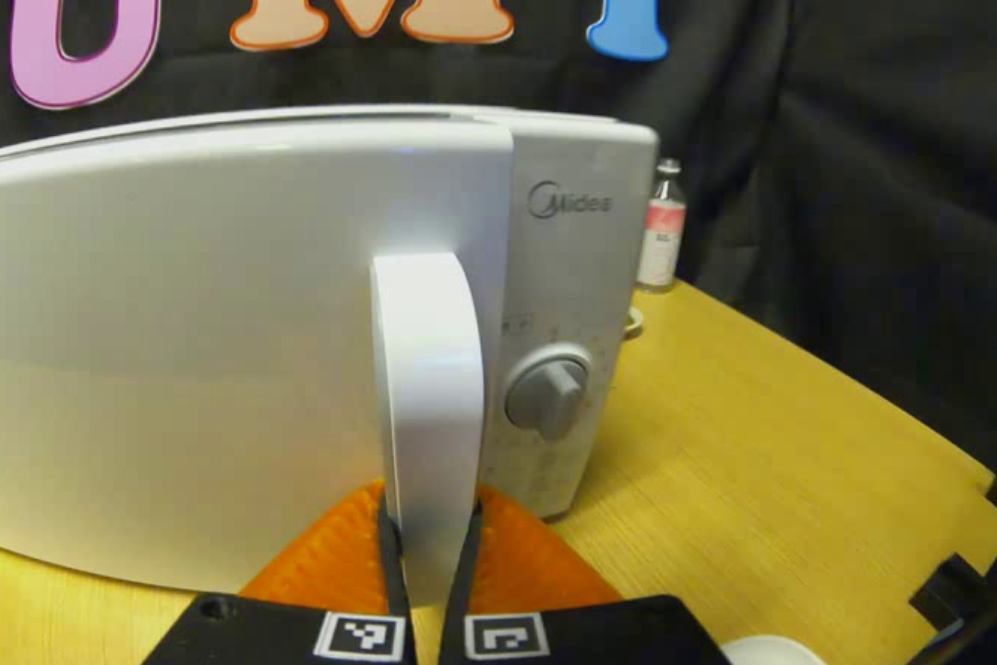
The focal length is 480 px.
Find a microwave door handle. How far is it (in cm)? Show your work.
Location: (428, 396)
Edge pixels: (387, 429), (483, 424)
Span in pixels = sqrt((483 - 387)**2 + (429 - 424)**2) = 96 px
Real span ~ 2.0 cm
Depth = focal length * real span / span in pixels = 480 * 2.0 / 96 = 10.0 cm
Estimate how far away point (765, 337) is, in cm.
44.0
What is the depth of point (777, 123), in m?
0.680
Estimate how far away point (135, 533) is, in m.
0.144
